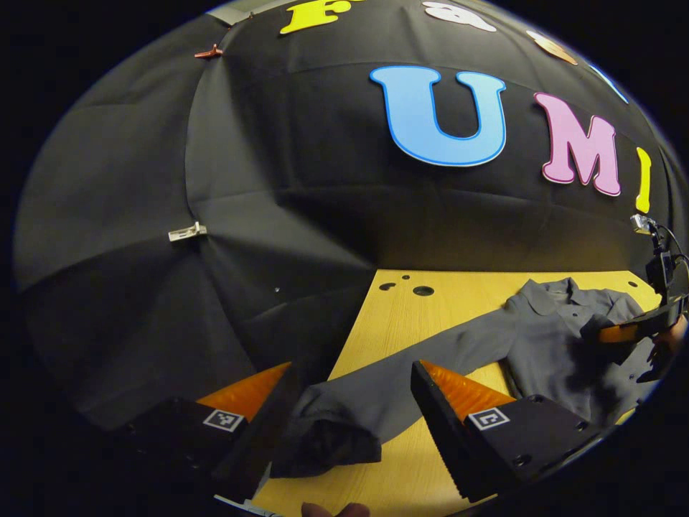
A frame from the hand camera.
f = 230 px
how far away is the white clip seen at (186, 232) from the camera in this shot
Round it.

Somewhere near 44 cm.

what's the real distance pixel (473, 160) to the black cloth wall seen at (297, 215)
Round it.

Estimated: 48 cm.

What's the camera's distance to pixel (415, 255)? Round it.

Approximately 63 cm.

Can you tell if pixel (473, 160) is closer to the camera than the black cloth wall seen at (297, 215)?

Yes.

